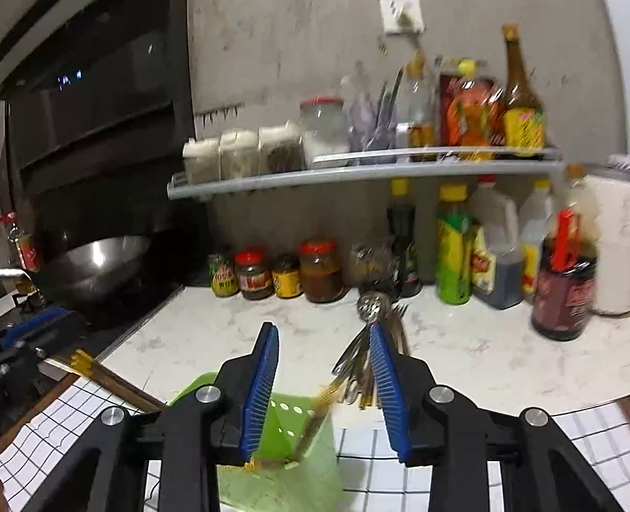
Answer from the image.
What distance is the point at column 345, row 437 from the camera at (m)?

approx. 0.360 meters

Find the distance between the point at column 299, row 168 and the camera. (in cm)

approx. 62.0 centimeters

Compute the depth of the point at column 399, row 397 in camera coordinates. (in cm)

approx. 8.0 centimeters

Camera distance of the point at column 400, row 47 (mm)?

approx. 563 millimeters

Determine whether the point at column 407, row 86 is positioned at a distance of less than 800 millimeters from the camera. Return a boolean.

true

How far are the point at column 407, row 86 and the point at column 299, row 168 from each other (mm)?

approx. 265 millimeters

